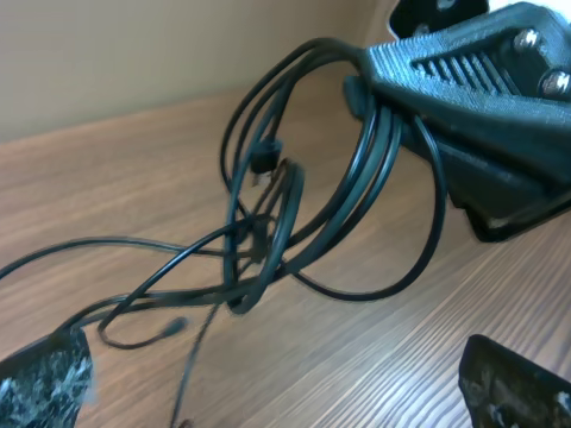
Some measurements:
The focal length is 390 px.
(1) I want to know how far the point at (x=159, y=189) is from the camera.
Solution: 0.495 meters
(2) distance from camera to the point at (x=451, y=363)?
Solution: 0.402 meters
(3) How far from the point at (x=451, y=363) is the point at (x=159, y=189)?
Solution: 0.395 meters
(4) Taking 0.8 meters as the threshold, is the point at (x=453, y=288) beyond it from the camera?
Solution: No
(5) is the point at (x=464, y=169) further away than 0.32 meters from cam
Solution: No
